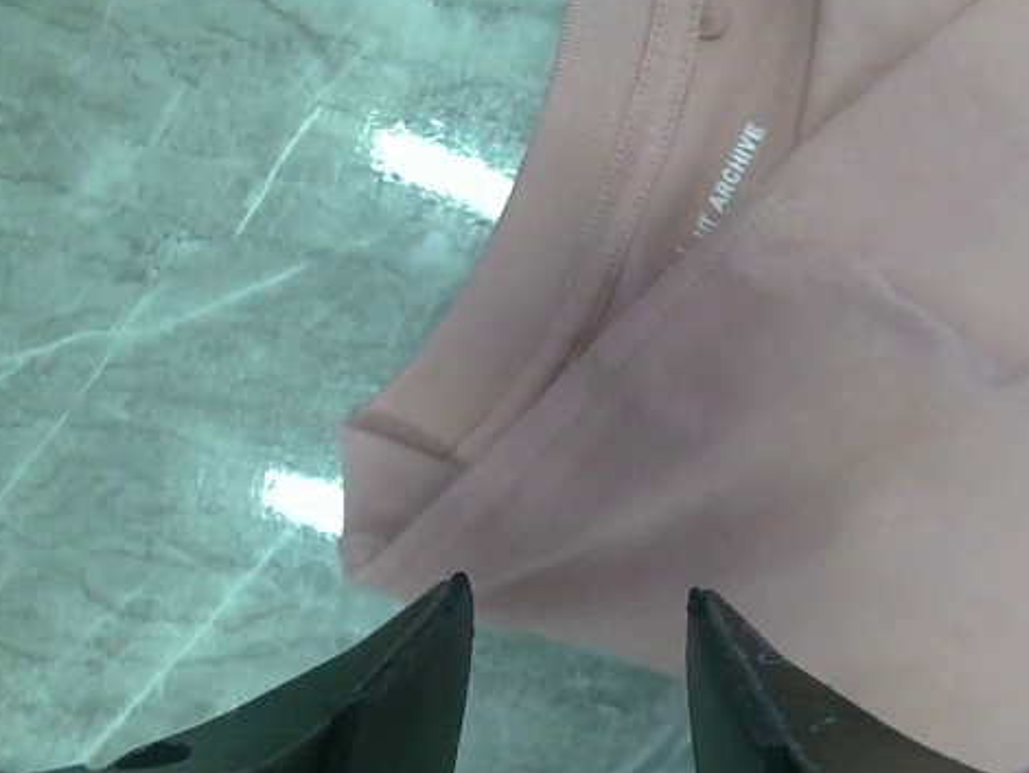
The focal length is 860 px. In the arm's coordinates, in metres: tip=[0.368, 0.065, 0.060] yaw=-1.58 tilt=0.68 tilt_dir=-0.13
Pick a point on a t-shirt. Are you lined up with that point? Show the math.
T-shirt: at (885, 316)
Where the gripper would land if lowered straight down: (569, 550)
Error right in the image ≈ 0.066 m
Error up in the image ≈ 0.050 m
Image right, in the arm's axes = (cos(yaw), sin(yaw)) = (cos(-1.58), sin(-1.58)) = (-0.009, -1.000)
Image up, in the arm's axes = (-sin(yaw), cos(yaw)) = (1.000, -0.009)
Move = error right * image right + error up * image up = 0.066 * (-0.009, -1.000) + 0.050 * (1.000, -0.009) = (0.049, -0.066) m
Target = tip + move = (0.368, 0.065) + (0.049, -0.066) = (0.417, -0.001) m
Distance to move = sqrt(0.049^2 + (-0.066)^2) = 0.082 m
Lined up (within 0.02 m)? 0.082 >= 0.02, so no
